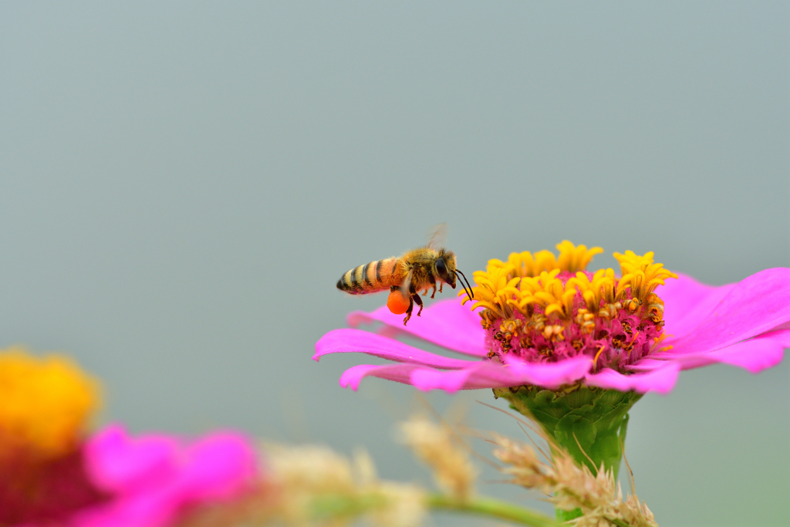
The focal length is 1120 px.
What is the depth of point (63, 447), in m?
0.068
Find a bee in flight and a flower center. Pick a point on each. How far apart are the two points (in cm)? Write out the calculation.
Bee in flight: pixel (406, 275), depth ~ 12.4 cm
Flower center: pixel (571, 306), depth ~ 10.5 cm
Gap across the image ~ 1.5 cm
Depth gap = 12.4 - 10.5 = 1.9 cm
Total distance = sqrt(gap across the image**2 + depth gap**2) = sqrt(1.5**2 + 1.9**2) = 2.4 cm
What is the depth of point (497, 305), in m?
0.109
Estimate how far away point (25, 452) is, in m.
0.068
